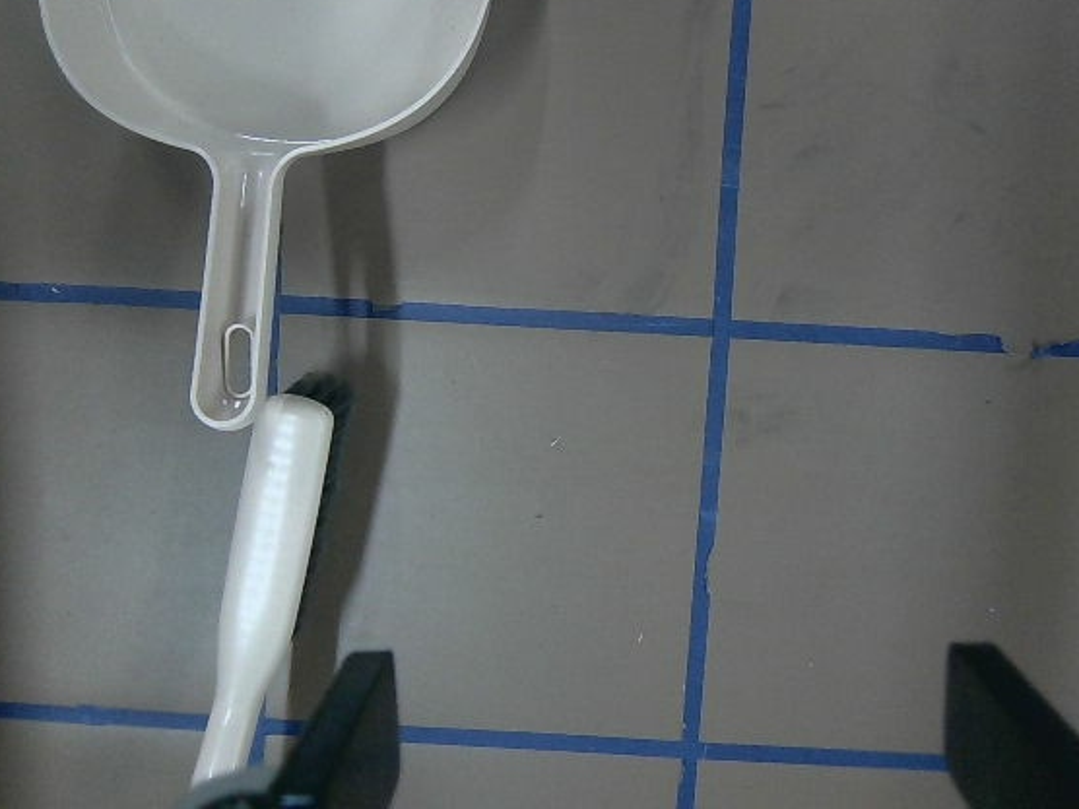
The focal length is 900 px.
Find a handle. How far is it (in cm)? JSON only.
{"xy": [241, 251], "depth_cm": 41.0}
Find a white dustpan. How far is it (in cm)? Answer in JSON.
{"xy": [259, 24], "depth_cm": 47.3}
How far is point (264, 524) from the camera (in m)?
0.438
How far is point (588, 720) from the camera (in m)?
0.505
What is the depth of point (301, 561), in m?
0.445
